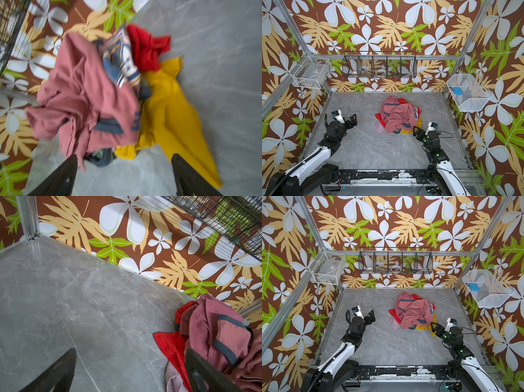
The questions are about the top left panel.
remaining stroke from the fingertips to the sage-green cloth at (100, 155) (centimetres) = 10.1
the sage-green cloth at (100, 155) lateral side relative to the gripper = left
